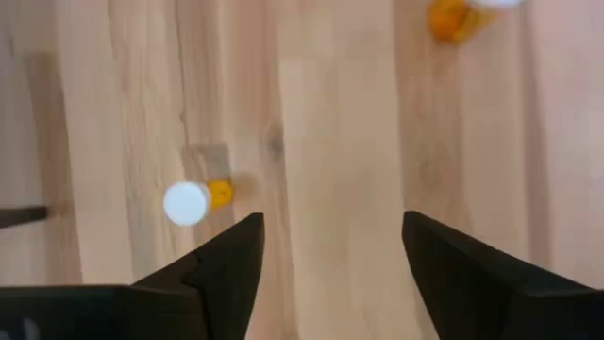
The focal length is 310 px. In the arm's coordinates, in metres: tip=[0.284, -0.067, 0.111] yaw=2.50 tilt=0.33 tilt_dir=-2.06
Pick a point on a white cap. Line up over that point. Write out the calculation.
White cap: pixel (187, 198)
Going straight down, the gripper lands at: (327, 194)
Gap right in the picture ≈ -0.082 m
Gap up in the picture ≈ 0.003 m
Picture right, in the arm's axes = (cos(yaw), sin(yaw)) = (cos(2.50), sin(2.50)) = (-0.801, 0.598)
Picture up, in the arm's axes = (-sin(yaw), cos(yaw)) = (-0.598, -0.801)
Move = gap right × picture right + gap up × picture up = -0.082 × (-0.801, 0.598) + 0.003 × (-0.598, -0.801) = (0.064, -0.051) m
New position = tip + move = (0.284, -0.067) + (0.064, -0.051) = (0.348, -0.118) m
Length of the move = √(0.064² + (-0.051)²) = 0.082 m
Lined up before the move (within 0.02 m)? 0.082 ≥ 0.02, so no
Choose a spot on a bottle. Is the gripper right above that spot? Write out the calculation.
Bottle: pixel (458, 17)
Going straight down, the gripper lands at: (327, 194)
Gap right in the picture ≈ 0.094 m
Gap up in the picture ≈ 0.128 m
Picture right, in the arm's axes = (cos(yaw), sin(yaw)) = (cos(2.50), sin(2.50)) = (-0.801, 0.598)
Picture up, in the arm's axes = (-sin(yaw), cos(yaw)) = (-0.598, -0.801)
Move = gap right × picture right + gap up × picture up = 0.094 × (-0.801, 0.598) + 0.128 × (-0.598, -0.801) = (-0.152, -0.046) m
New position = tip + move = (0.284, -0.067) + (-0.152, -0.046) = (0.132, -0.113) m
Length of the move = √((-0.152)² + (-0.046)²) = 0.159 m
Lined up (within 0.02 m)? 0.159 ≥ 0.02, so no
